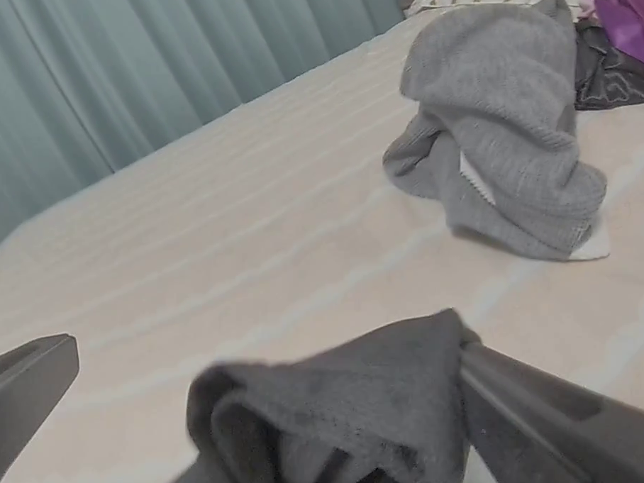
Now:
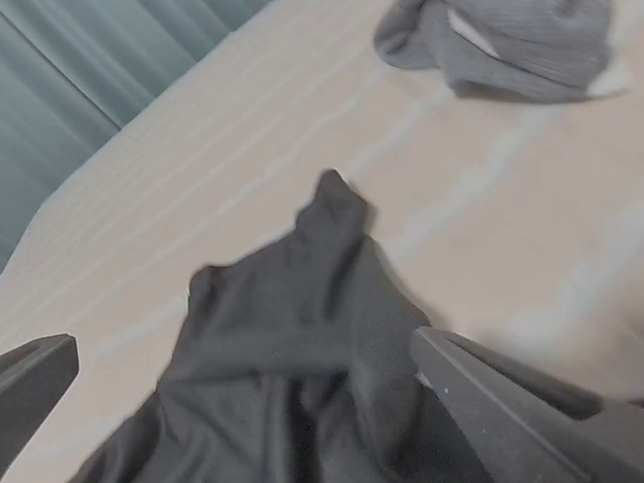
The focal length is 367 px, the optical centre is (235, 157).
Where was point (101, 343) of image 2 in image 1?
[71, 396]
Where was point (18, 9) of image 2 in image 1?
[41, 30]
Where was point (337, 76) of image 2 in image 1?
[343, 183]
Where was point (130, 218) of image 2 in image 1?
[116, 273]
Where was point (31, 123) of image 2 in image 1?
[27, 142]
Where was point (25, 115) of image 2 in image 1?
[22, 133]
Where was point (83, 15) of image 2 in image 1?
[102, 52]
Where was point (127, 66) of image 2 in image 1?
[133, 110]
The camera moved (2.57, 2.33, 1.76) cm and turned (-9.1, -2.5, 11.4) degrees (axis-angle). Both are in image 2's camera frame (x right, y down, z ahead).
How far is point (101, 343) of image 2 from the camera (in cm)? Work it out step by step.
Same point in image 1: (71, 396)
Lens distortion: too large to triangulate
Estimated depth ≈ 29.2 cm
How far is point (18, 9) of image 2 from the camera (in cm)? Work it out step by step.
Same point in image 1: (41, 30)
Lens distortion: too large to triangulate
Estimated depth ≈ 120.9 cm
